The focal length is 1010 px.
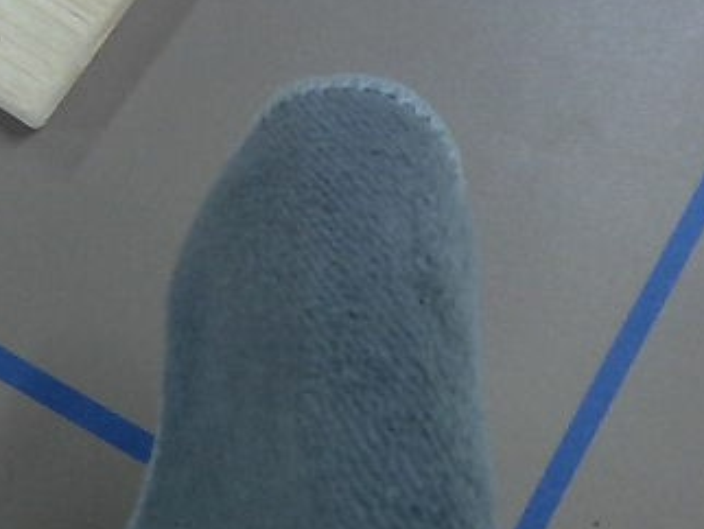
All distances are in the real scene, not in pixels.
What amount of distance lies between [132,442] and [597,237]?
0.189 m

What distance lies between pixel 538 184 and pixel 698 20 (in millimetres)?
96

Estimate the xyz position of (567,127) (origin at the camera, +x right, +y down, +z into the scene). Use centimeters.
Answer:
(8.4, -5.3, 38.9)

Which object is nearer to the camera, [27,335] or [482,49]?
[27,335]

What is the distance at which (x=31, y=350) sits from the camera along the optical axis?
365mm

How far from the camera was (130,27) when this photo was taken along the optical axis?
1.232 feet

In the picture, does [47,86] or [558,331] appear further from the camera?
[558,331]

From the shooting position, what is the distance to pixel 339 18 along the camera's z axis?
0.384 meters

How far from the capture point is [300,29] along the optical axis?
0.383m

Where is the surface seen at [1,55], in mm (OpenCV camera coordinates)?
(-125, -74, 358)

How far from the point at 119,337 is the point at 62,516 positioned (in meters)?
0.064

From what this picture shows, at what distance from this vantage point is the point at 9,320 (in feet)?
1.198

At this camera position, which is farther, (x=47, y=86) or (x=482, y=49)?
(x=482, y=49)

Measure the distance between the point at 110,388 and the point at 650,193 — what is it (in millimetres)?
216

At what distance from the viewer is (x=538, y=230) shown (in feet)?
1.262

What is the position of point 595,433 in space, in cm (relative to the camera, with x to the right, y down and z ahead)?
(9.1, 6.3, 38.0)

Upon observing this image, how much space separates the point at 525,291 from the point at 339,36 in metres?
0.121

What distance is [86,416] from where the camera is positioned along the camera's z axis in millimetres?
365

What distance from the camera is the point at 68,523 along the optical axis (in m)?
0.362

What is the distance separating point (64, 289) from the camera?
0.368 meters

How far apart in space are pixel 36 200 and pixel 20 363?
2.32 inches
